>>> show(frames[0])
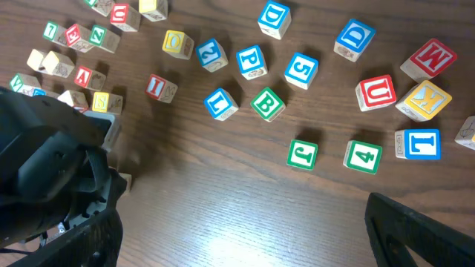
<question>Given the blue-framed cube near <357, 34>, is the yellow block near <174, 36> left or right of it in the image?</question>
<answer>left</answer>
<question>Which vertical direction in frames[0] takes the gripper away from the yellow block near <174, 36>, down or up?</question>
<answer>down</answer>
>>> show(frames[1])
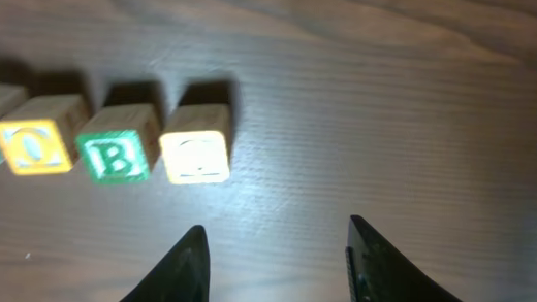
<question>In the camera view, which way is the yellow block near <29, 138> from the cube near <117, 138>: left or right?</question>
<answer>left</answer>
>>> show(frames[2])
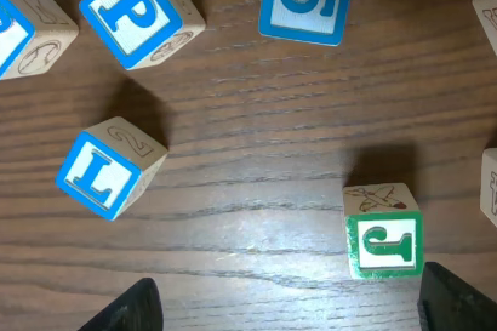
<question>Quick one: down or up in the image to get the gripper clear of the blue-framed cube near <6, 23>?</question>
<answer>down</answer>
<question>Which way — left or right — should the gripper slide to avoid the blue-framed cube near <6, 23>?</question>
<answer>right</answer>
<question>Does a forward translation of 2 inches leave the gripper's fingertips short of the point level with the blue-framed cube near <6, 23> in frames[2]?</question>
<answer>yes</answer>
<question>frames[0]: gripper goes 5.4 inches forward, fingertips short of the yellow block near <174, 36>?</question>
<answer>yes</answer>
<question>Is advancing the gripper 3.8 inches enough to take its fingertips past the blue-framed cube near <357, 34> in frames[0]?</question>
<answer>no</answer>
